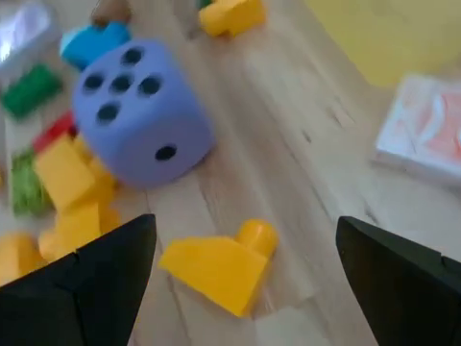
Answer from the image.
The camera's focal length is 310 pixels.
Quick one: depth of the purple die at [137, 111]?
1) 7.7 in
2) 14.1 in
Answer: 1)
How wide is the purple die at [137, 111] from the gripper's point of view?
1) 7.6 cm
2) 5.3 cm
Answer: 1)
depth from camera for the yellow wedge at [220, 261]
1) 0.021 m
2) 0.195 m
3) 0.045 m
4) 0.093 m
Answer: 2)
